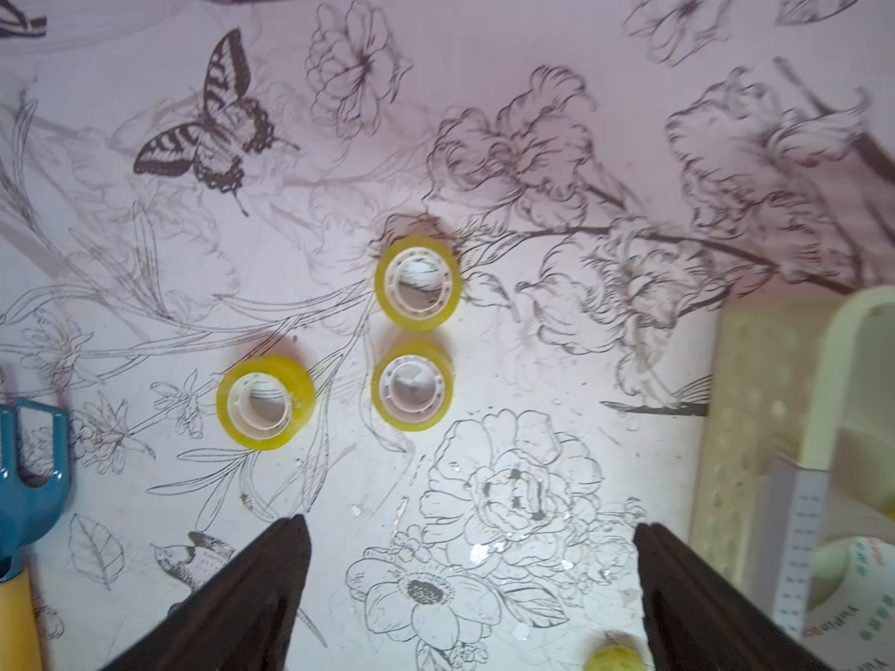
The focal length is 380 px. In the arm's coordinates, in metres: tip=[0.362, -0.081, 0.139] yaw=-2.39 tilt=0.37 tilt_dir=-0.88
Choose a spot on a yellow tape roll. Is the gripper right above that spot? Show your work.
Yellow tape roll: pixel (267, 397)
Where the gripper would land: (466, 399)
Gap right in the image ≈ -0.116 m
Gap up in the image ≈ 0.002 m
Image right, in the arm's axes = (cos(yaw), sin(yaw)) = (cos(-2.39), sin(-2.39)) = (-0.731, -0.683)
Image up, in the arm's axes = (-sin(yaw), cos(yaw)) = (0.683, -0.731)
Move = gap right × image right + gap up × image up = -0.116 × (-0.731, -0.683) + 0.002 × (0.683, -0.731) = (0.086, 0.078) m
Goal = tip + move = (0.362, -0.081) + (0.086, 0.078) = (0.448, -0.003) m
Distance to move = √(0.086² + 0.078²) = 0.116 m
Lined up (within 0.02 m)? 0.116 ≥ 0.02, so no
